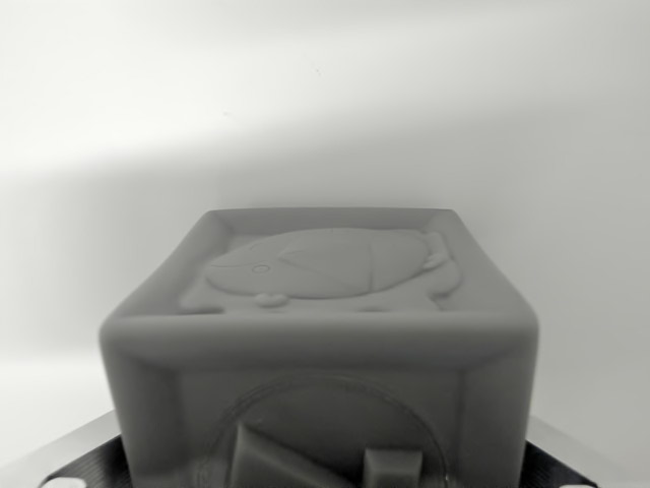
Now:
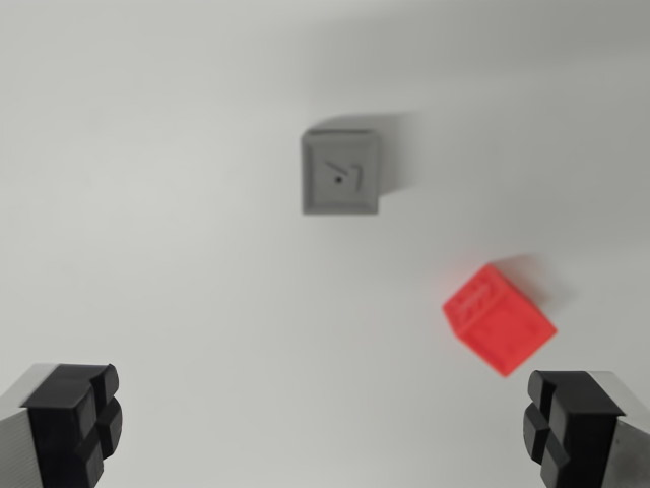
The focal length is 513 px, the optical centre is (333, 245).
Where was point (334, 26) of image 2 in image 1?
out of view
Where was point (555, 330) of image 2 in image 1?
out of view
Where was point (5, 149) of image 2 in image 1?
out of view
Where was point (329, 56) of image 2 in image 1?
out of view
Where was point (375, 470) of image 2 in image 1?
out of view
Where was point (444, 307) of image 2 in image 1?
out of view
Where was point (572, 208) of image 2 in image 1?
out of view
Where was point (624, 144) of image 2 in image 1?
out of view
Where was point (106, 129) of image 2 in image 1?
out of view
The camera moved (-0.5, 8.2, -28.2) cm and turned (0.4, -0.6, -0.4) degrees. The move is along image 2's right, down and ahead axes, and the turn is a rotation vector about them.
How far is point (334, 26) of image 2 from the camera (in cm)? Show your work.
Same point in image 1: out of view, so can't triangulate
Estimated depth ≈ 37.8 cm
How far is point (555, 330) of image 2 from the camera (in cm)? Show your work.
Same point in image 1: out of view, so can't triangulate
Estimated depth ≈ 39.3 cm
